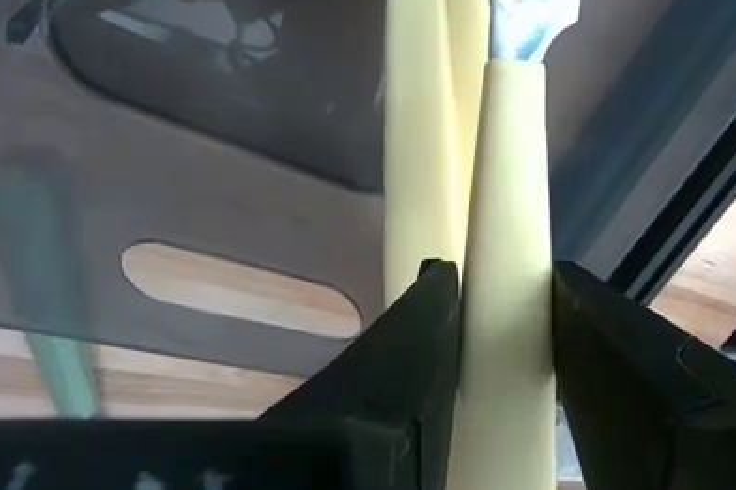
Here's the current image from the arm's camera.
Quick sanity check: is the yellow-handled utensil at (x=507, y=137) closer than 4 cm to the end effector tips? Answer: Yep
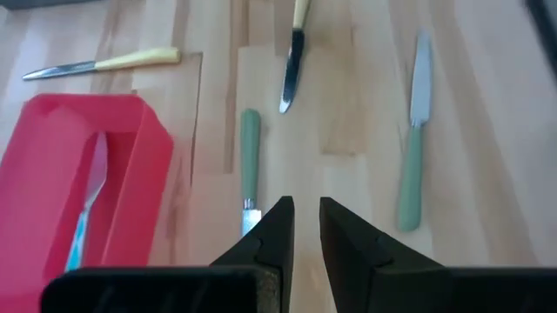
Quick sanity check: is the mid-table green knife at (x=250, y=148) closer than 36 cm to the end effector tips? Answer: Yep
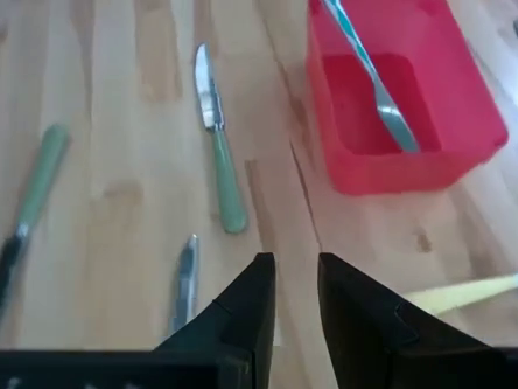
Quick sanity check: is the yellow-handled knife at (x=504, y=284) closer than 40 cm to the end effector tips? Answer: Yep
